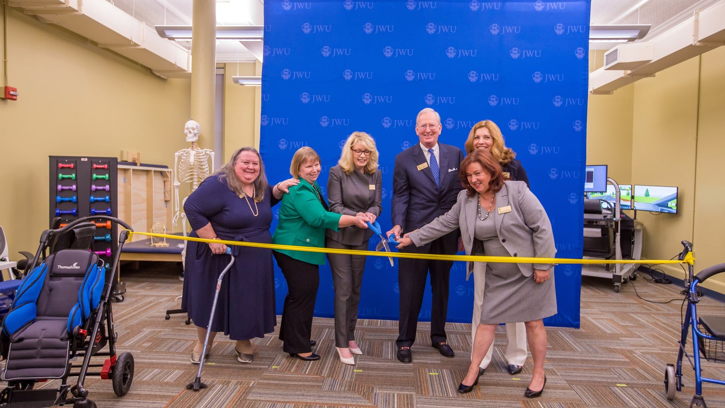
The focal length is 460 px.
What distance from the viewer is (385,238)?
13.1 feet

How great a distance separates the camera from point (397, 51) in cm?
410

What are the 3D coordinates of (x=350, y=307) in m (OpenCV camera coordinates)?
(-0.08, 0.73, 3.22)

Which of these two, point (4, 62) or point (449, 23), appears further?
point (4, 62)

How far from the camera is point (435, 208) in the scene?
123 inches

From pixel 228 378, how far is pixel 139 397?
507mm

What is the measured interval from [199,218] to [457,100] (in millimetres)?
2460

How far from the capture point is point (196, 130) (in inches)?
211

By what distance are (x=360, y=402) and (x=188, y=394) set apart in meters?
1.00

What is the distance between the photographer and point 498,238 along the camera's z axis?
8.54 ft

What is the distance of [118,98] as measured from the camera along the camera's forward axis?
7094mm

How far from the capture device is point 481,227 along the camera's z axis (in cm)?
260

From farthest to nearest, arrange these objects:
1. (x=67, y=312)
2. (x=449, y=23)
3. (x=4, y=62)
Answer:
(x=4, y=62) → (x=449, y=23) → (x=67, y=312)

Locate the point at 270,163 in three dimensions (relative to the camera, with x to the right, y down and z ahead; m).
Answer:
(-0.85, -0.38, 4.22)

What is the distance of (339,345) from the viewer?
10.4 ft

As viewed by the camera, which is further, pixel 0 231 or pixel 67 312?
pixel 0 231

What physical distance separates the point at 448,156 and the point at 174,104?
7165 millimetres

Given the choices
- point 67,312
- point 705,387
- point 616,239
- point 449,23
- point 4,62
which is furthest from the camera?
point 616,239

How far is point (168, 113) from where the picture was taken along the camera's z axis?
336 inches

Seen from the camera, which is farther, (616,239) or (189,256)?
(616,239)

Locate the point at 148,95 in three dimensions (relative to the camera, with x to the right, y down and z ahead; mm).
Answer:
(-3725, -1901, 7949)

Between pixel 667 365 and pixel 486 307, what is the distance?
1165 mm

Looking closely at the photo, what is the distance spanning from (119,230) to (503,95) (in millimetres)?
4974
